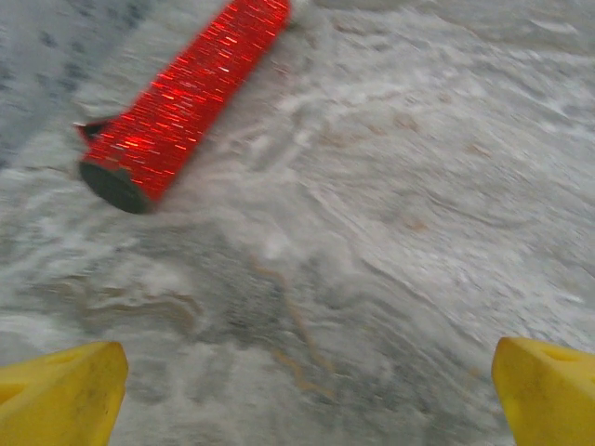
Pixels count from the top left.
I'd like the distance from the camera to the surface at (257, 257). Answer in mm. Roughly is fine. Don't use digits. one hundred sixty-eight millimetres
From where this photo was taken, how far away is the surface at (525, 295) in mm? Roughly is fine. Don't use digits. one hundred forty-seven millimetres
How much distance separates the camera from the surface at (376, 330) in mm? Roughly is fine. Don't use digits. one hundred forty-four millimetres
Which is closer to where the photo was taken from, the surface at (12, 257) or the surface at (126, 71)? the surface at (12, 257)
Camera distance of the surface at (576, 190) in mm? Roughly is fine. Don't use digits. one hundred seventy-five millimetres
